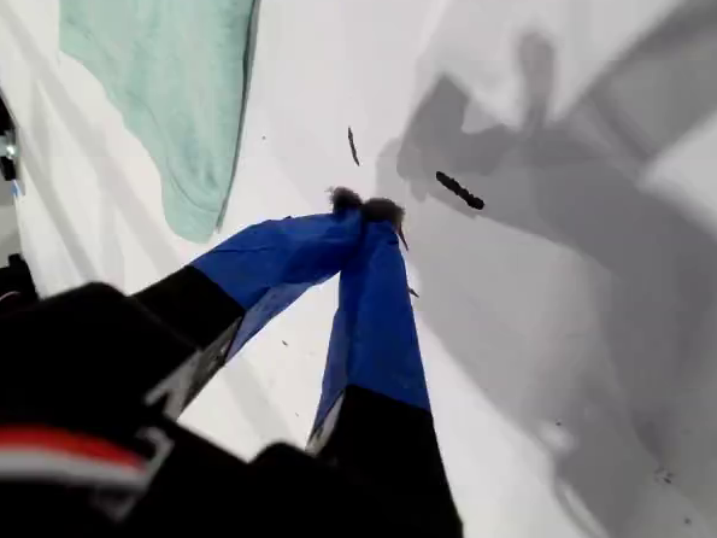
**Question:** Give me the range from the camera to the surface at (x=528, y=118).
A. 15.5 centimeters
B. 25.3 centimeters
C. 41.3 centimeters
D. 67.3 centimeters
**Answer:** A.

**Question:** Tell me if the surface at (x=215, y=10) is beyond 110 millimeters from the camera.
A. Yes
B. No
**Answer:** A.

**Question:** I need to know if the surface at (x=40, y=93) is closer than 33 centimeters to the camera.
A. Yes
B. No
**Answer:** B.

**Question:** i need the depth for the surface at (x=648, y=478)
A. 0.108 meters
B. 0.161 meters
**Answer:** B.

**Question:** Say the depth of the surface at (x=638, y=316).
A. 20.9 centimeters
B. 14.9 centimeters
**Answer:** B.

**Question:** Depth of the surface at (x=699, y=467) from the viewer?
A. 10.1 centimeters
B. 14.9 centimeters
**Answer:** B.

